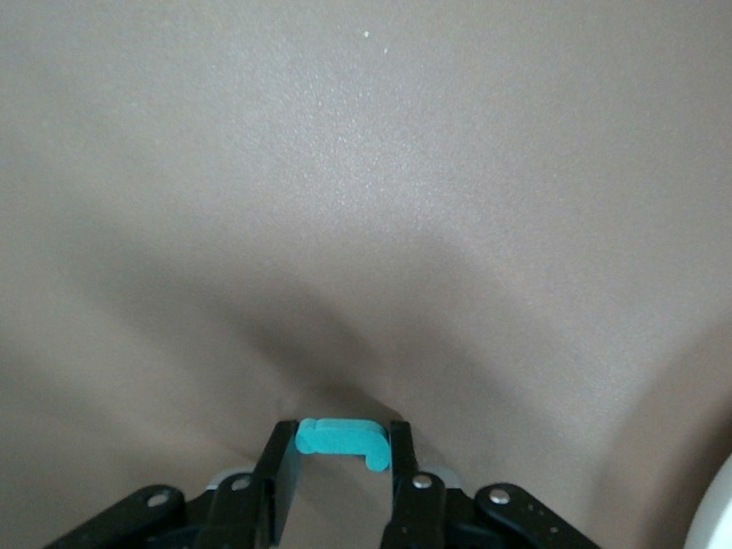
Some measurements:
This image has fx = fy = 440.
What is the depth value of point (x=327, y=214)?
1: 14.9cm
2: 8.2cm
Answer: 1
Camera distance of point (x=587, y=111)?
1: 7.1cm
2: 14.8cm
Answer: 2
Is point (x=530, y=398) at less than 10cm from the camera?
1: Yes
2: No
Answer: 2
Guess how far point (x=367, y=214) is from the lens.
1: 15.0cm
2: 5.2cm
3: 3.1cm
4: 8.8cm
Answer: 1
